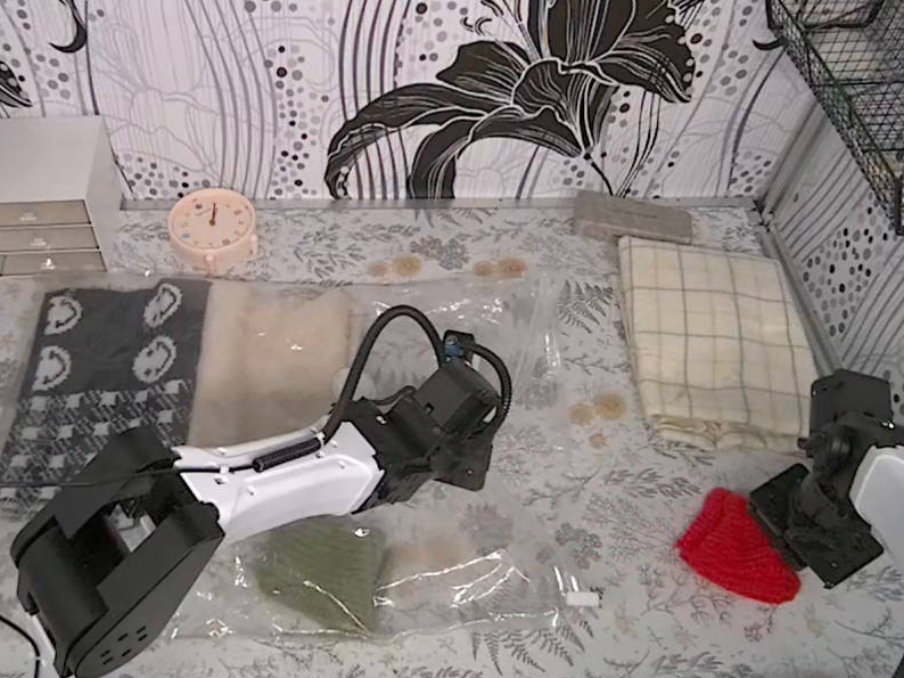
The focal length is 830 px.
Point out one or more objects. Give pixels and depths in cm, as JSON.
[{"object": "cream checked folded cloth", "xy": [716, 333], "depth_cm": 102.3}, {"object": "grey flat sponge block", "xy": [598, 212], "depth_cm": 118.0}, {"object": "black white patterned scarf", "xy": [108, 365], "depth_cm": 100.7}, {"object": "beige fluffy scarf", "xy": [274, 359], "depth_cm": 101.1}, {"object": "white mini drawer unit", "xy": [43, 195], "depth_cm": 105.7}, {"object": "green knitted cloth", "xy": [330, 571], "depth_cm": 84.1}]
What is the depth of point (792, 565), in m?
0.775
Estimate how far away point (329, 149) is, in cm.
120.7
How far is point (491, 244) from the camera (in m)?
1.192
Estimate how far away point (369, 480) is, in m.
0.624
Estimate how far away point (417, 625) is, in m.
0.840
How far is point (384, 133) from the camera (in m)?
1.184
